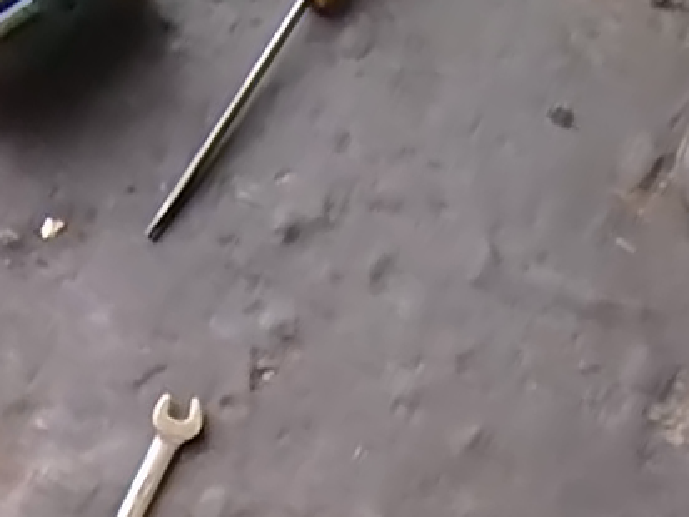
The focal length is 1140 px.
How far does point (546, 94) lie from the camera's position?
1.830 feet

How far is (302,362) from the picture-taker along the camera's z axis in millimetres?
512

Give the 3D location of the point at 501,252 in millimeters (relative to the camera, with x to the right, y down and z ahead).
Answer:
(71, -2, 537)

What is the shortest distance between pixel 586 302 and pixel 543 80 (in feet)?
0.351

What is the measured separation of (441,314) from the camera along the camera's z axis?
0.527 m

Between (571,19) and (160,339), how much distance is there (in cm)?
24.6

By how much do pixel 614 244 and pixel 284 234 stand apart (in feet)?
0.503

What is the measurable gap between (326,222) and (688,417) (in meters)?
0.184

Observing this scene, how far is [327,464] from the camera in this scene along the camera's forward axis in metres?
0.504

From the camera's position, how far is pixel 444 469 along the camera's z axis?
510mm

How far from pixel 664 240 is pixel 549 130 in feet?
0.241

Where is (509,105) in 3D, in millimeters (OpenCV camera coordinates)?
(76, -70, 554)

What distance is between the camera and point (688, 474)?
0.525m

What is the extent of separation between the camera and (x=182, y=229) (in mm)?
523

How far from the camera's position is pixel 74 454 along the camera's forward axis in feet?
1.613

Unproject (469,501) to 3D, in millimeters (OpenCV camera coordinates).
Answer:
(55, 107, 509)

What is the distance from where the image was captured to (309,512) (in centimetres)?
49.5

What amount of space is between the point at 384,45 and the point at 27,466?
0.255 m
